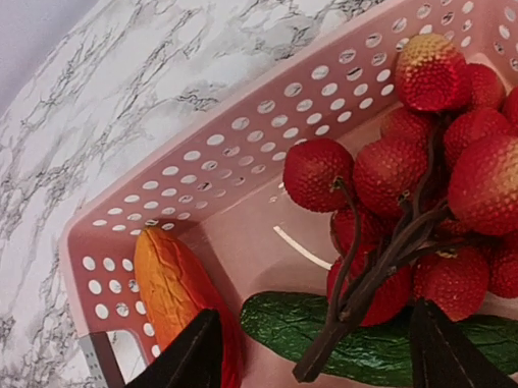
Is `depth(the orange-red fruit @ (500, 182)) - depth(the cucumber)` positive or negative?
negative

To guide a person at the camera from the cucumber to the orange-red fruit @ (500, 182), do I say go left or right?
right

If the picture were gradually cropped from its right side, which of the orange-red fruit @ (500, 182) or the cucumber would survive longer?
the cucumber

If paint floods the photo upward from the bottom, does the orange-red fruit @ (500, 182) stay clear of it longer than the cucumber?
yes

